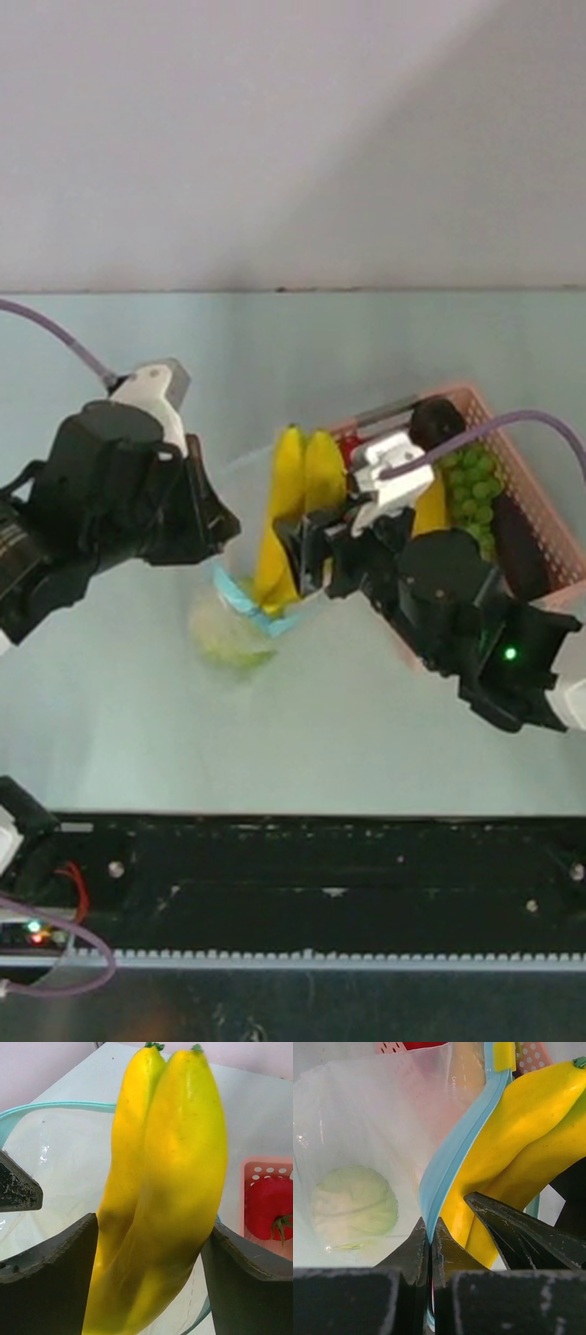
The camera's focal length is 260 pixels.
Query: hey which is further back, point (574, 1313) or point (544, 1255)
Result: point (544, 1255)
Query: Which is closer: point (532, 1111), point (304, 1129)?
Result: point (532, 1111)
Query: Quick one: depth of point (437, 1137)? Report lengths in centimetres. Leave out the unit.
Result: 40.7
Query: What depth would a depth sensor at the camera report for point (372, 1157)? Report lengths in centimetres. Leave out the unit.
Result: 36.5
